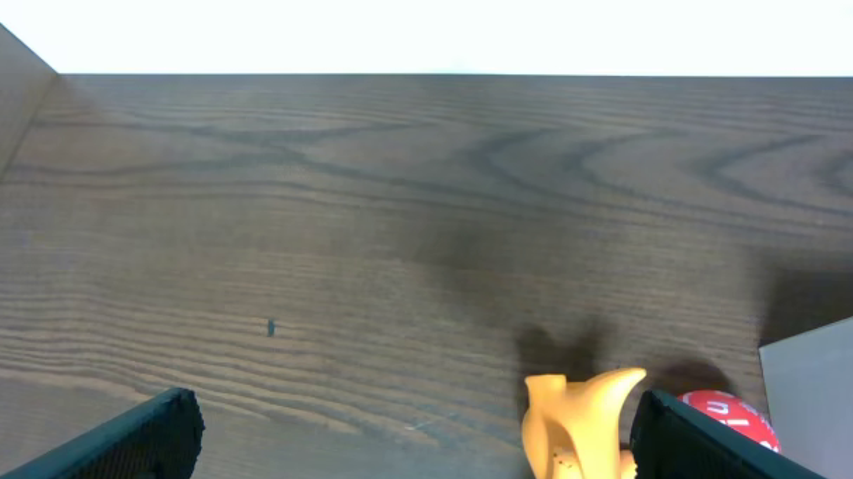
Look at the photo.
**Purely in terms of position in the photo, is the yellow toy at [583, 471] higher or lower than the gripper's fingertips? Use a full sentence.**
The yellow toy at [583, 471] is lower in the photo.

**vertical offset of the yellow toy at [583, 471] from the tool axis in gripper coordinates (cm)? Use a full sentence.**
For the arm to point straight at the yellow toy at [583, 471], its up/down shift in the end effector's frame is 15.5 cm down.

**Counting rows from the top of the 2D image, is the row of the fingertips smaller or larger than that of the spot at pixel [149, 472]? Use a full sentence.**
The row number is smaller for the fingertips.

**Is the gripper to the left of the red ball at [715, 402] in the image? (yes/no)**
yes

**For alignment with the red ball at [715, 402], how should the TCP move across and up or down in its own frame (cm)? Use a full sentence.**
The in-plane displacement from the gripper axis to the red ball at [715, 402] amounts to 18.7 cm to the right and 12.9 cm down.

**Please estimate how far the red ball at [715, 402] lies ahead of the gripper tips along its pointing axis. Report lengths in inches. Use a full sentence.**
Along the tool axis, the red ball at [715, 402] sits beyond the tool tip by 5.4 in.

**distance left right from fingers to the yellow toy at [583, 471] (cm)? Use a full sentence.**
The arm's lateral step to align the jaws with the yellow toy at [583, 471] is 10.2 cm to the right.

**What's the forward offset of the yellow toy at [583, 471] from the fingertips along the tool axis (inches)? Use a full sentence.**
In the gripper's forward direction, the gap from the tips to the yellow toy at [583, 471] measures 4.3 in.

